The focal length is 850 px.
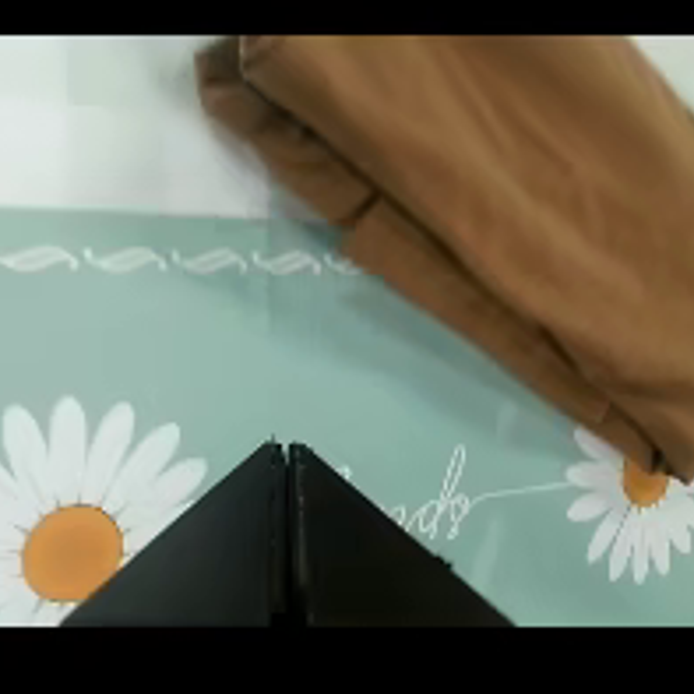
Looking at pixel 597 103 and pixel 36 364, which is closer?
pixel 36 364

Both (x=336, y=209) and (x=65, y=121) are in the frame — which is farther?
(x=336, y=209)

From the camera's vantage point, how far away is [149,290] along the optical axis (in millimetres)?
325

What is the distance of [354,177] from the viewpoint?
0.35 meters

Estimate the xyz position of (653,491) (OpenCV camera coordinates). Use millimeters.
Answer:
(170, 80, 479)

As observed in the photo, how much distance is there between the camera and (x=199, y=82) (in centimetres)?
32.9

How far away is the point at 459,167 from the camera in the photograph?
34.8 centimetres

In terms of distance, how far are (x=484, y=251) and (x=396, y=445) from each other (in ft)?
0.31

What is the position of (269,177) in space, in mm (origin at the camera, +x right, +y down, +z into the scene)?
(-32, -70, 350)

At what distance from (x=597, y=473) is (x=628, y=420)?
1.28 inches

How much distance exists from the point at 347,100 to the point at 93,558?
19.8cm

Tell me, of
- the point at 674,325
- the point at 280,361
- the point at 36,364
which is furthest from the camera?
the point at 674,325

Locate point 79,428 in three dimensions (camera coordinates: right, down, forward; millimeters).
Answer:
(-100, 30, 312)

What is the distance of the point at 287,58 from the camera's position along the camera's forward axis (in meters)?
0.31

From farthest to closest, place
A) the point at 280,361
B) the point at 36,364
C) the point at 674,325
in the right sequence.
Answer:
the point at 674,325 > the point at 280,361 > the point at 36,364

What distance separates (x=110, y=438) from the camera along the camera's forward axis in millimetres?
318

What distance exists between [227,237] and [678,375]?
0.24 meters

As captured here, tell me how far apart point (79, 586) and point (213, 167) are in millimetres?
171

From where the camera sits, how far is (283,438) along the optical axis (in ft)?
1.17

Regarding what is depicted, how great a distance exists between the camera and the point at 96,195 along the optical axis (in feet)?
1.03

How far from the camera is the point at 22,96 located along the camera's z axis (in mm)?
298

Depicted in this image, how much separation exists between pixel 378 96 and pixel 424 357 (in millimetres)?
124
